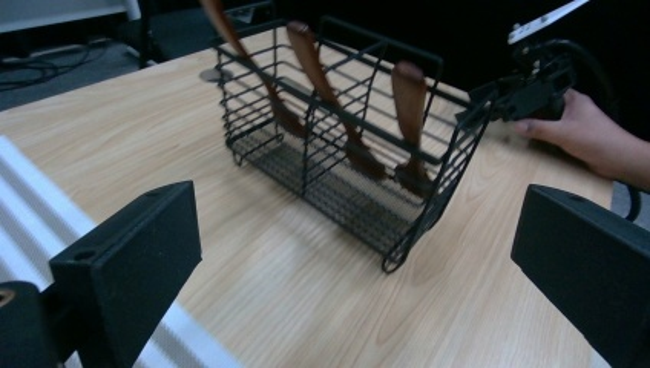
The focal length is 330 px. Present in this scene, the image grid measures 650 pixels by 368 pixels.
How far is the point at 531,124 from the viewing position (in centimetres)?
39.8

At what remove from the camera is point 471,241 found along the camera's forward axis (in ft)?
0.995

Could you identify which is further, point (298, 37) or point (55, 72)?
point (55, 72)

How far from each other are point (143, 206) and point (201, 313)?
185 millimetres

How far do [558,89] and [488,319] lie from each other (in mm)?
288

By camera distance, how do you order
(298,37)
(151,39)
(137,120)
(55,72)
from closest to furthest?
(298,37) → (137,120) → (151,39) → (55,72)

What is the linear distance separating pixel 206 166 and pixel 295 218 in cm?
11.5

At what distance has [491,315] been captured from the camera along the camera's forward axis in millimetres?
252

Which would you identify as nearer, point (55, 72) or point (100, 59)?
point (55, 72)

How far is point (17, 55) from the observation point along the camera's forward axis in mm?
1623

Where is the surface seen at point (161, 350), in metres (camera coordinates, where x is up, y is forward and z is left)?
(-0.107, 0.212, 0.105)

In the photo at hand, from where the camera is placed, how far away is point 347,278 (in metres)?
0.264

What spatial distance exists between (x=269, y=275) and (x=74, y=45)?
2.144 meters

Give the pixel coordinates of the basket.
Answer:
(344, 152)

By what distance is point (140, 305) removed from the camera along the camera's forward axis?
0.219ft

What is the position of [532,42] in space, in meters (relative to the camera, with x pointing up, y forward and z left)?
(0.164, 0.380, -0.239)

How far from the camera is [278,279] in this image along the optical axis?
258 millimetres

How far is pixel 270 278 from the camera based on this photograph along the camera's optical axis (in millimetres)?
258
